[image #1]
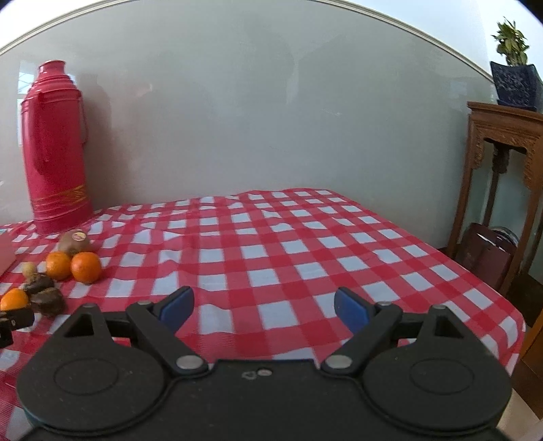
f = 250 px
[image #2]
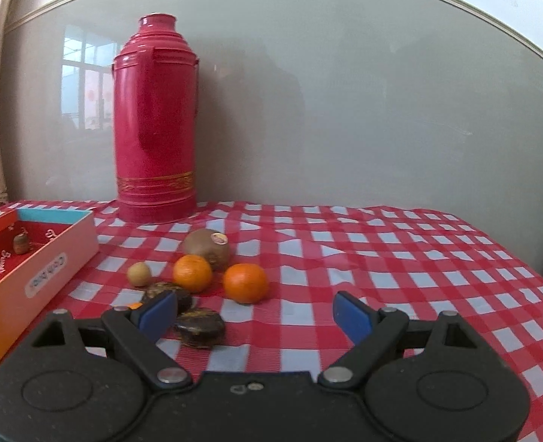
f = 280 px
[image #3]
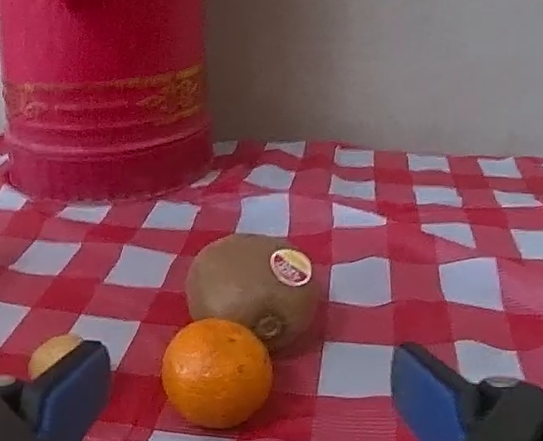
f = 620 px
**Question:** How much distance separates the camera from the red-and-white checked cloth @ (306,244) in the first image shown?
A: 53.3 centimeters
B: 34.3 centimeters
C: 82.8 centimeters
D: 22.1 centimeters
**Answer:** B: 34.3 centimeters

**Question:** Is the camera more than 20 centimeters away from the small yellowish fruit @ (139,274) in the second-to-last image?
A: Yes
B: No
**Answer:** A: Yes

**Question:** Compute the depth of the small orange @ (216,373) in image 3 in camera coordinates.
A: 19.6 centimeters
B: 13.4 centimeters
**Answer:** A: 19.6 centimeters

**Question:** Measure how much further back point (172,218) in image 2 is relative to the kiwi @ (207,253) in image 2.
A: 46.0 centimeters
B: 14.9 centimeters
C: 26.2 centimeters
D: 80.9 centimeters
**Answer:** B: 14.9 centimeters

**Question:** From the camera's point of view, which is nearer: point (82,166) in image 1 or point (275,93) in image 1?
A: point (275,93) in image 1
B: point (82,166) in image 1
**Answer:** B: point (82,166) in image 1

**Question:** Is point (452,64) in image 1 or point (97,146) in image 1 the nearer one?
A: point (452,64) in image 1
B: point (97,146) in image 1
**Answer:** B: point (97,146) in image 1

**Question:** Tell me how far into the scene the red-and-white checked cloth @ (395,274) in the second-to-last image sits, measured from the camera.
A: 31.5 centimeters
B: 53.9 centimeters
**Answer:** A: 31.5 centimeters

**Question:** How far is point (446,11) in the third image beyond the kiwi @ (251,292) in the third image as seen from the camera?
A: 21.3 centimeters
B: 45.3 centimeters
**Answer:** A: 21.3 centimeters

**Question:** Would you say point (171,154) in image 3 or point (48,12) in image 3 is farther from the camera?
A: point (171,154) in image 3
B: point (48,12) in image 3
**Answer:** A: point (171,154) in image 3

